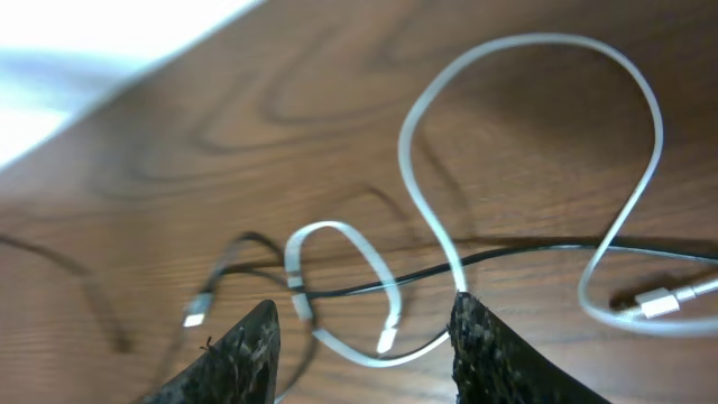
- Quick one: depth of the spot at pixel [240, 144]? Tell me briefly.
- Somewhere near 33 centimeters.
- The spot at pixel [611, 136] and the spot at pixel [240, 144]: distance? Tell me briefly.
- Roughly 28 centimeters.
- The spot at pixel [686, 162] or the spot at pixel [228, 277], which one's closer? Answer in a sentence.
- I'd say the spot at pixel [686, 162].
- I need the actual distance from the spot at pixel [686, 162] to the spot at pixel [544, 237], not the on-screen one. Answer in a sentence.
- It comes to 7 centimeters.
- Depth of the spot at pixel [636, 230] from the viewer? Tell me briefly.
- 18 centimeters.
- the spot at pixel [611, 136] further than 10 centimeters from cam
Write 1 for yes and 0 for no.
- 1
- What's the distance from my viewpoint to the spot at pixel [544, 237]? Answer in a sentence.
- It's roughly 20 centimeters from the lens.
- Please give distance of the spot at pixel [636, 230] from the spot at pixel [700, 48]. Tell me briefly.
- Estimated: 9 centimeters.
